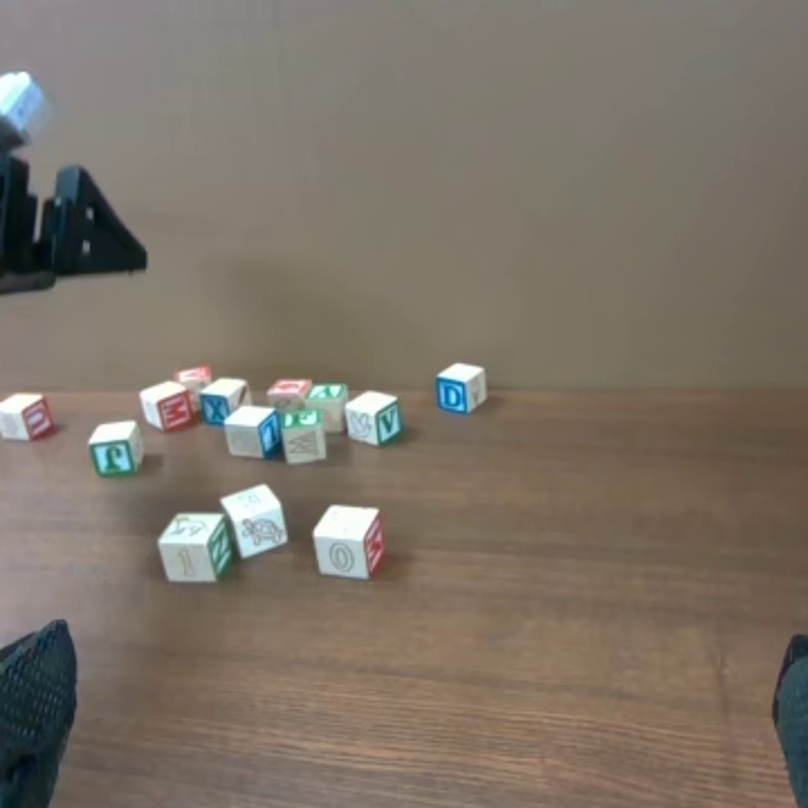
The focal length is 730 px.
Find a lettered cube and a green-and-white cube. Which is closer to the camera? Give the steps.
Lettered cube: at (196, 546), depth ≈ 41.1 cm
Green-and-white cube: at (306, 447), depth ≈ 54.6 cm
Compare the depths: 41.1 < 54.6
Answer: lettered cube
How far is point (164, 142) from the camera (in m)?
0.59
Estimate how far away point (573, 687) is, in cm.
33.1
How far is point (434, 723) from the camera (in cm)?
31.8
